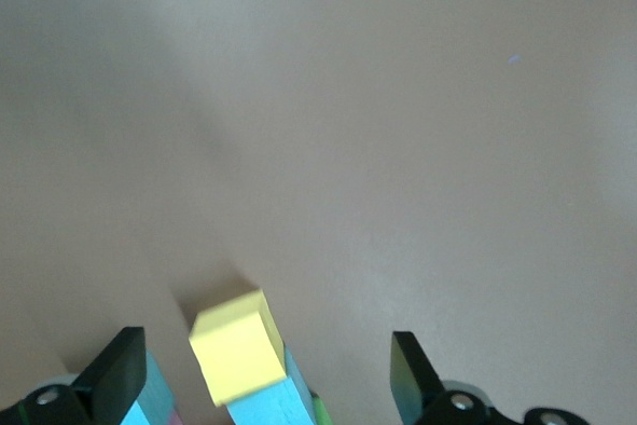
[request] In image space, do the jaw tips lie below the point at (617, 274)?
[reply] Yep.
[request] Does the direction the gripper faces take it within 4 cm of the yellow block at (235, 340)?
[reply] nope
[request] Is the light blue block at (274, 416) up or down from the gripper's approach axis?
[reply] Down.
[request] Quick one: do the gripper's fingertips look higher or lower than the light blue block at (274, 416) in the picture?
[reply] Higher.
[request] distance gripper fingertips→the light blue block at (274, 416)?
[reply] About 21.5 cm.
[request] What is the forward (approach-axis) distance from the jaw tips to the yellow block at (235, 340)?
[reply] Approx. 15.9 cm.
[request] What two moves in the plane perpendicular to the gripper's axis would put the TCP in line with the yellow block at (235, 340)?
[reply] 3.7 cm left / 6.7 cm down.
